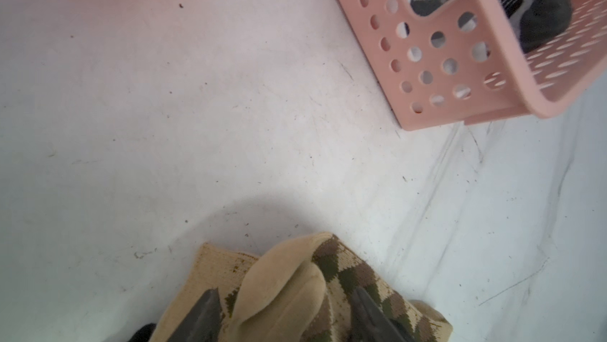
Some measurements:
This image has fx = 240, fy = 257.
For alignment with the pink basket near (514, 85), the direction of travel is right.
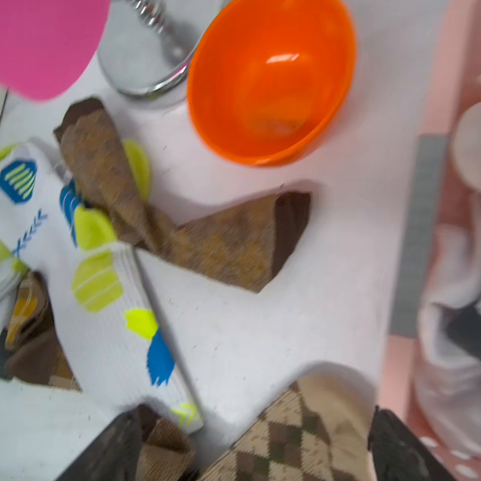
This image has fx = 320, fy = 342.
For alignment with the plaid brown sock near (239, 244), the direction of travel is left.
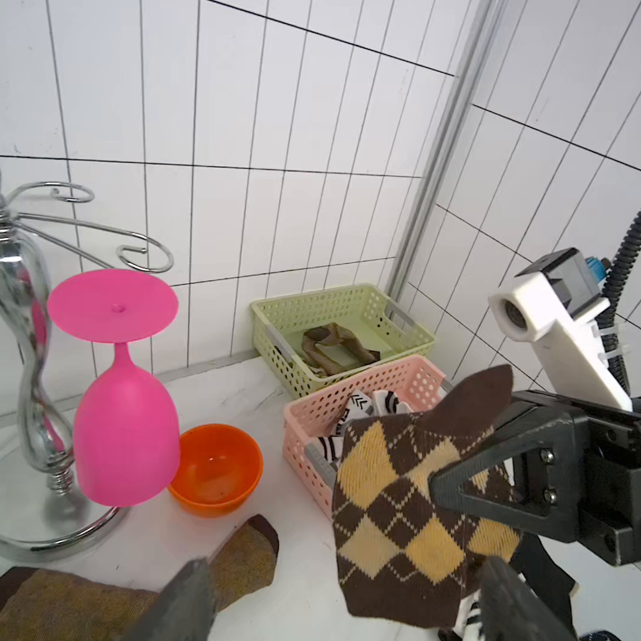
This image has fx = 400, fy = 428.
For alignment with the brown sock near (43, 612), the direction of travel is left.
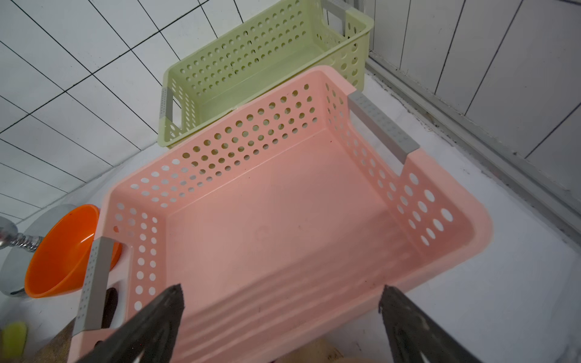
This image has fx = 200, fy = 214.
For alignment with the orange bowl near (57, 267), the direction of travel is left.
